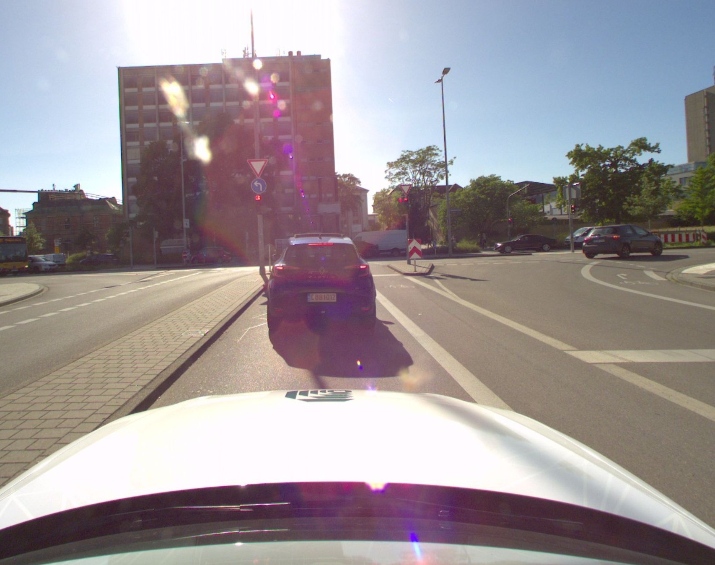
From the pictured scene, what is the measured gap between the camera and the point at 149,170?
1945 inches

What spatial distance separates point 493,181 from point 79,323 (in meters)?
44.4

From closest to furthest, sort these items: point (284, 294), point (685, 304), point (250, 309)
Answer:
point (284, 294), point (250, 309), point (685, 304)

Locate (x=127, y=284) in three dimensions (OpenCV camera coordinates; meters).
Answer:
(-9.44, 0.10, 15.74)

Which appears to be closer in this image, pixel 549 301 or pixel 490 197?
pixel 549 301

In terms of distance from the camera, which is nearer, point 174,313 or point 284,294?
point 284,294

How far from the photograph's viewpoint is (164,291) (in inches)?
480

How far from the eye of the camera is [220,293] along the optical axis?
10345mm

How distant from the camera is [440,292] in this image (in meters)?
11.1

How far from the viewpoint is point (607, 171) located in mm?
47632

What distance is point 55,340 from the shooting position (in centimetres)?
625

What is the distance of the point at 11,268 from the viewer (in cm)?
2726

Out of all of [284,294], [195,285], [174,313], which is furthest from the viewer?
[195,285]

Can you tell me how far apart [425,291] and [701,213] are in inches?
2238

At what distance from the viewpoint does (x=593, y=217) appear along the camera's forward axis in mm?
49443

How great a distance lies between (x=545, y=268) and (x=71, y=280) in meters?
22.7

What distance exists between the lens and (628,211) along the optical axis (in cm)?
4759

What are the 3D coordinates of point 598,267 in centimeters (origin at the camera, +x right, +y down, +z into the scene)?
(898, -66, 1659)

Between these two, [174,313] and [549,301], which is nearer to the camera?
[174,313]

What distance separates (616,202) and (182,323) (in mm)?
51873

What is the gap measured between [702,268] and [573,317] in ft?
34.1

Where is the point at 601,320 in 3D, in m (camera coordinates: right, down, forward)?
(4.13, 0.60, 7.65)

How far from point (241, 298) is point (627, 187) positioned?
4966 cm
